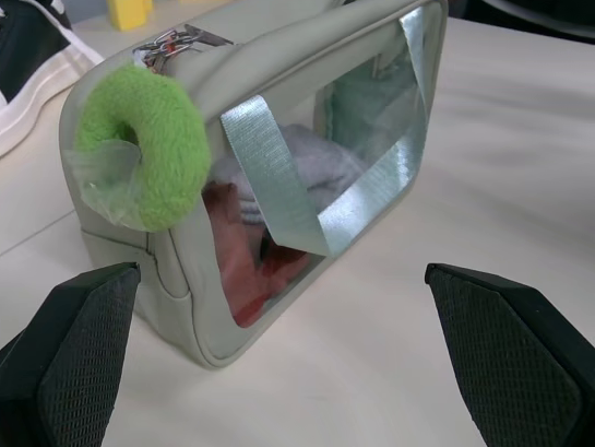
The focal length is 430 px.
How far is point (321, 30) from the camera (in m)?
0.199
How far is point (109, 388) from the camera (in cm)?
8.1
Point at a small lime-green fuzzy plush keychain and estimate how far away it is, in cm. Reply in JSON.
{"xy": [144, 190], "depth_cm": 14.1}
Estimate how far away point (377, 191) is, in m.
0.270
